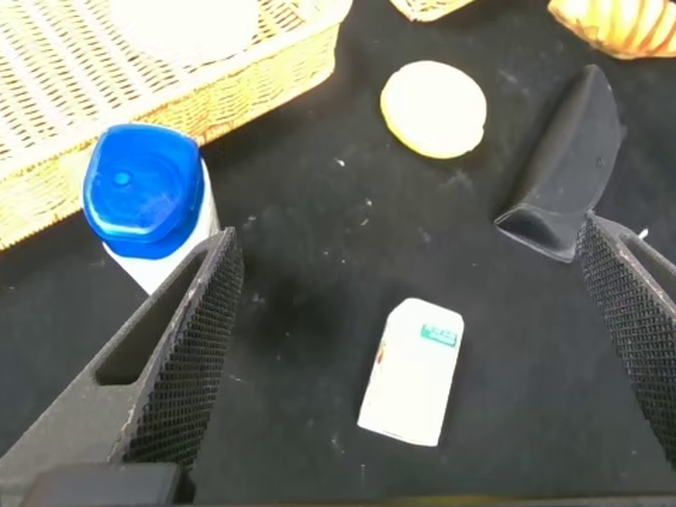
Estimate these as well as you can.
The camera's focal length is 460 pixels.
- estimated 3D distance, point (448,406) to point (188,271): 24 cm
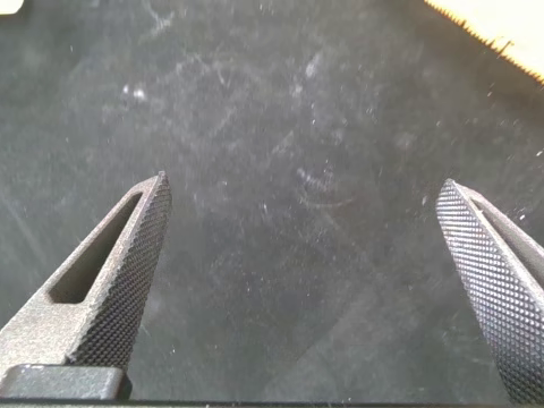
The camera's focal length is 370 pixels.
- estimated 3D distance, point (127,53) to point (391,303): 26 cm
